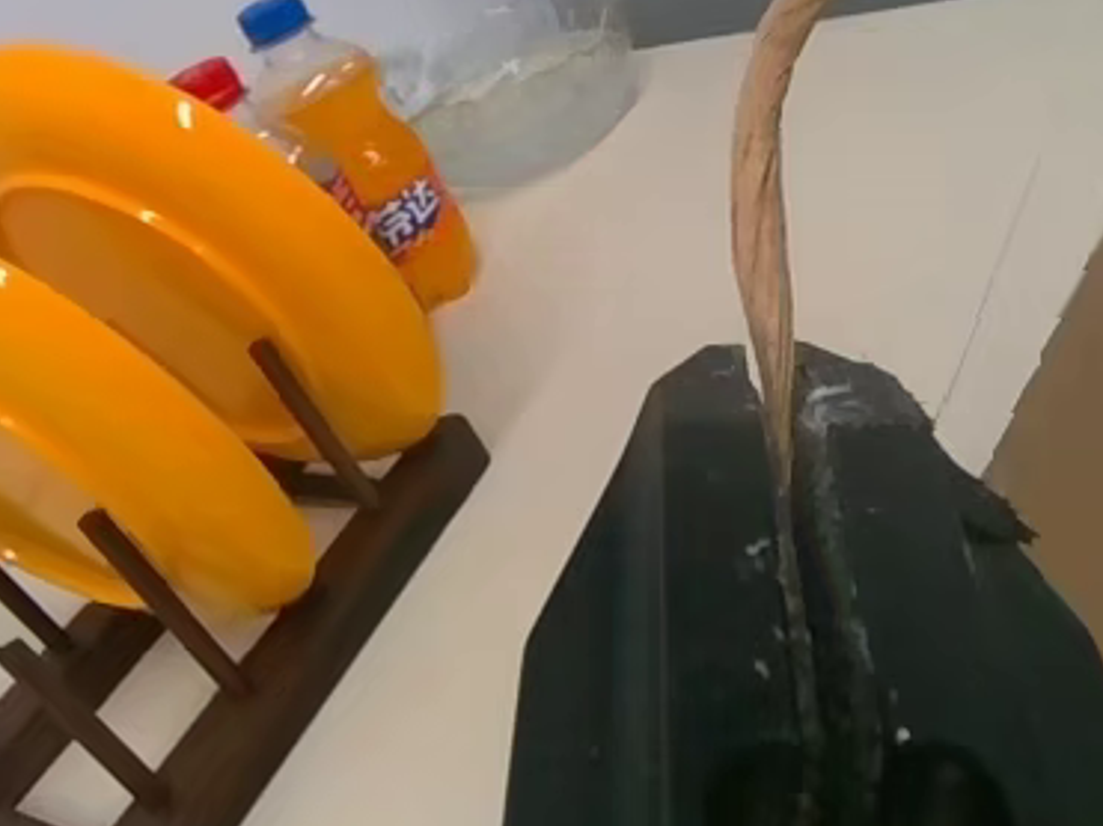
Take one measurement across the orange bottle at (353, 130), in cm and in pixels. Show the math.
True span ≈ 15.5 cm
Edges: (250, 7), (474, 273)
Span in the image = sqrt((474 - 250)^2 + (273 - 7)^2) = 348 px
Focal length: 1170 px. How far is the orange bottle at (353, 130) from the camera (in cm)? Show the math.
Depth = focal length * true span / span in the image = 1170 * 15.5 / 348 = 52.1 cm
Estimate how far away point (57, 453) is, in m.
0.293
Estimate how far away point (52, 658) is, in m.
0.404
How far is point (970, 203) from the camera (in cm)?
45.0
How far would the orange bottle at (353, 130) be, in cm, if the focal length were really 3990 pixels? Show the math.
Depth = focal length * true span / span in the image = 3990 * 15.5 / 348 = 177.7 cm
